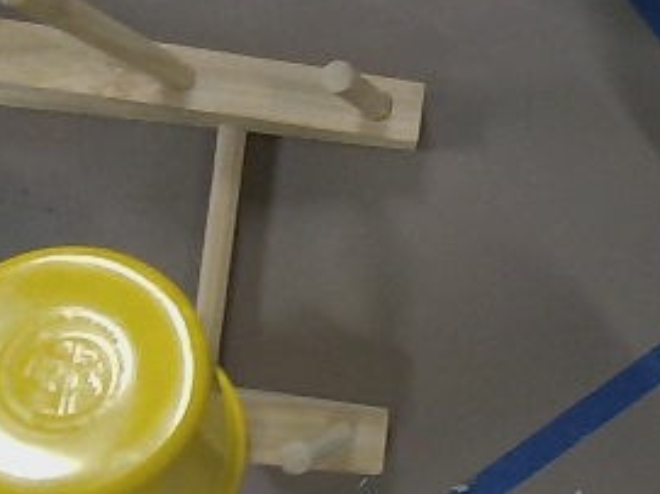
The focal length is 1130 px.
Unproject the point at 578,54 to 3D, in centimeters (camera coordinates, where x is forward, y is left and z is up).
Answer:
(34.2, -7.6, 5.9)

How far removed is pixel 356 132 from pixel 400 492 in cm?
11.3

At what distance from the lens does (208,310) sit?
365 millimetres

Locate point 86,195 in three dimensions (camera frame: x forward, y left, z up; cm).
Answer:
(38.7, 7.9, 1.7)

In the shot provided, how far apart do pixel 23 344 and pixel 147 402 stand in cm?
3.2

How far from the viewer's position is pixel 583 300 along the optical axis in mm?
339

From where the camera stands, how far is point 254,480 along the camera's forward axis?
36.7 cm

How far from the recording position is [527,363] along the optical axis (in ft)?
1.127

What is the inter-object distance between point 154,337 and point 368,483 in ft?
0.365

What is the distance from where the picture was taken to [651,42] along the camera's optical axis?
1.101 ft

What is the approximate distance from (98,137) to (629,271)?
0.586 feet

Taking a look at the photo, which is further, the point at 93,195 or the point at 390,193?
the point at 93,195

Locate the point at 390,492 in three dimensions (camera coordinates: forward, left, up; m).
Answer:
(0.354, -0.019, -0.077)

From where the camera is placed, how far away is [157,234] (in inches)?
14.90

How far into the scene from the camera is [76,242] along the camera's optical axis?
387mm

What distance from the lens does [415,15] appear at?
1.173ft

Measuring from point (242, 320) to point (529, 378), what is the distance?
0.309 ft

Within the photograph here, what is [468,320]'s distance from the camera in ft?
1.146

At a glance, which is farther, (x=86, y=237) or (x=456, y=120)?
(x=86, y=237)

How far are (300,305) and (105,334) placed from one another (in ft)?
0.331
